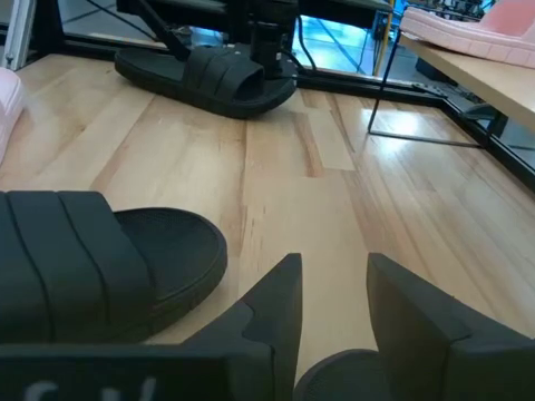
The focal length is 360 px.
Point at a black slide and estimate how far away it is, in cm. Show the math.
Pixel: (216, 82)
Opposite edges: (194, 105), (213, 48)
Size in pixels = √((213 - 194)² + (105 - 48)²) = 60 px
Physical size ≈ 8.7 cm
Distance from the camera = focal length × physical size / size in pixels = 360 × 8.7 / 60 = 52.2 cm
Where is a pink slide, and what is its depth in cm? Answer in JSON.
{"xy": [522, 42], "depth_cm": 37.8}
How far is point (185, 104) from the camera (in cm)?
52.5
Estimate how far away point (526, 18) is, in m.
0.43
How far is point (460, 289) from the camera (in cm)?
30.3
